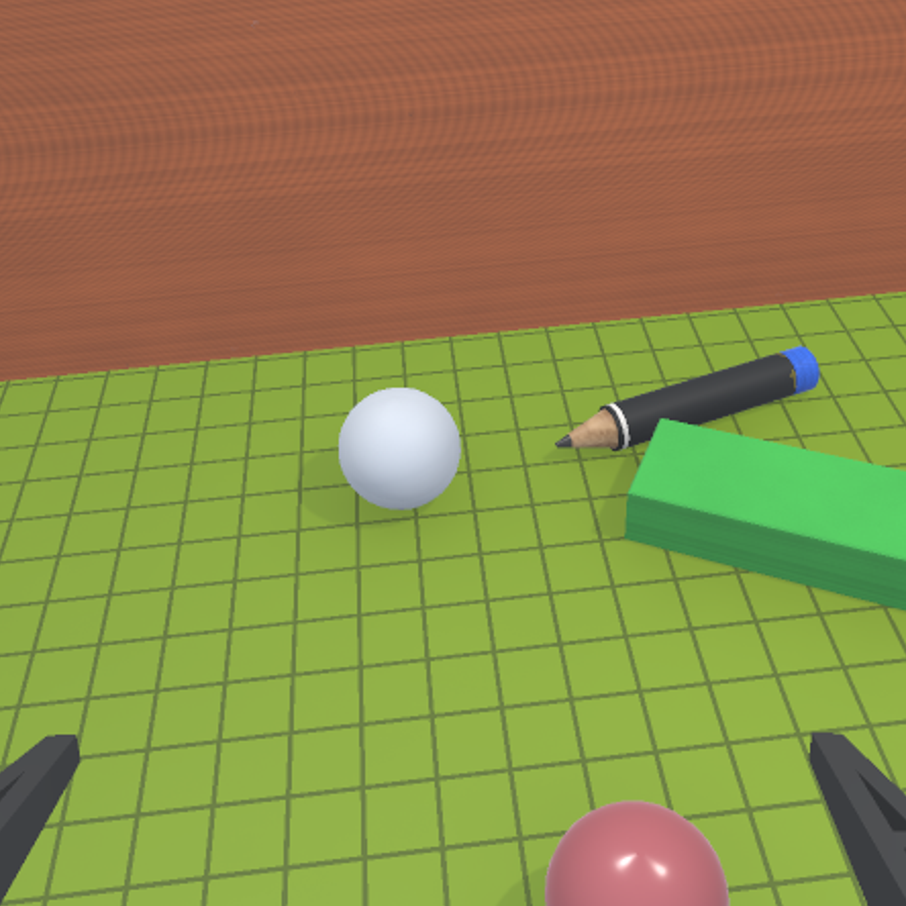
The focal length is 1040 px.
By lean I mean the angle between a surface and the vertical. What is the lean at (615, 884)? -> 66 deg
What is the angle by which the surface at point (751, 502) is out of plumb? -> 90 deg
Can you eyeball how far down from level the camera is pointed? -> 42 deg
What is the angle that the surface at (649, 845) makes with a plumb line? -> 82 deg
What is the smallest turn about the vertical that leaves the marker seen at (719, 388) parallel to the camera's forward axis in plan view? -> 73 deg
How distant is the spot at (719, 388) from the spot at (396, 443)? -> 0.128m
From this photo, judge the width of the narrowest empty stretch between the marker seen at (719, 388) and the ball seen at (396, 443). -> 0.037m
